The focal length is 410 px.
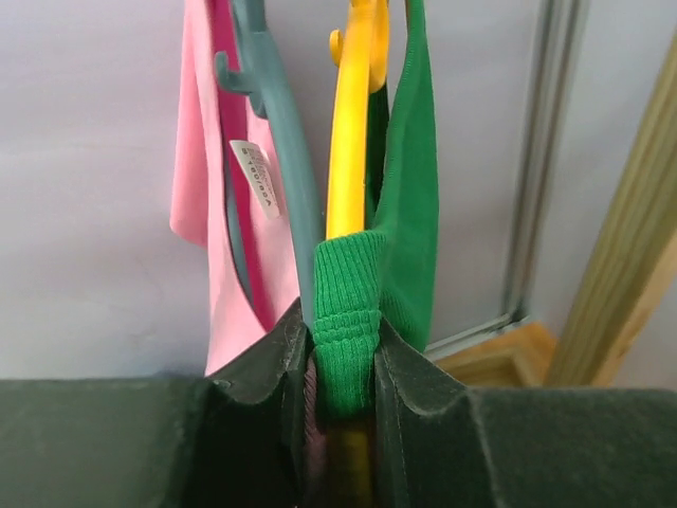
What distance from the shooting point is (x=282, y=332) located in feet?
0.349

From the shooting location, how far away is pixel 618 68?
0.362 m

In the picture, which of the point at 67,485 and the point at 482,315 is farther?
the point at 482,315

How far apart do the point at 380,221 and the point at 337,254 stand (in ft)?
0.132

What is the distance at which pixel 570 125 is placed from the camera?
44.0cm

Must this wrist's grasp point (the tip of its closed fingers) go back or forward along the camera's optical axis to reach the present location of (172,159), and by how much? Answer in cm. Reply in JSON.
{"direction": "forward", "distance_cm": 21.2}

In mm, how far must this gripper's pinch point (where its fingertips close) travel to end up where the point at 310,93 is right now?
268

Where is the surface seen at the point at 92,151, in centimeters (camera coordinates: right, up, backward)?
(-20.9, 8.8, -33.9)

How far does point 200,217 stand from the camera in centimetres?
37.8

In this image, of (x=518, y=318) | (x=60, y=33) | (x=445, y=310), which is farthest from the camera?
(x=518, y=318)

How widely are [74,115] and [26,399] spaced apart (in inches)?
14.17

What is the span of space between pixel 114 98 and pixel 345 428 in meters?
0.332

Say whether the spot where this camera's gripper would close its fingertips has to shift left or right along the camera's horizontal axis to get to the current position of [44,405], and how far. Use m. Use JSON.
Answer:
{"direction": "left", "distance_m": 0.024}

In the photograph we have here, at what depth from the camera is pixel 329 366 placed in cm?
9.3

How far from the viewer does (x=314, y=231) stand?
125 millimetres

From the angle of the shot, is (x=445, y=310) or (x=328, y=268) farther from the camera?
(x=445, y=310)

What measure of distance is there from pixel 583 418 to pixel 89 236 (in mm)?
438

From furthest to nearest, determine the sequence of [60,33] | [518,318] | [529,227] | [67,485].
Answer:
[518,318] → [529,227] → [60,33] → [67,485]

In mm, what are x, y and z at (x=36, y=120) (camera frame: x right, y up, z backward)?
(-237, 106, -313)

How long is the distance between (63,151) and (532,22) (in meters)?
0.437

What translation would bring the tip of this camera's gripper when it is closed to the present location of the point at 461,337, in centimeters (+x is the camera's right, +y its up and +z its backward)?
(17.8, -10.2, -47.9)

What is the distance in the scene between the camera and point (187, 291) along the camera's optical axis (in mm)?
455

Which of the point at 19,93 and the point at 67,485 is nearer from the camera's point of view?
the point at 67,485

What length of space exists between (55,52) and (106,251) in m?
0.179

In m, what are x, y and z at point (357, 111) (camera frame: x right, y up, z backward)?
(0.004, 0.046, -0.130)

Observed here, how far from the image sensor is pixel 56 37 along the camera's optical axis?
0.936ft

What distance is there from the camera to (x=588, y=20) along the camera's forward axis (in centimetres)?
37.9
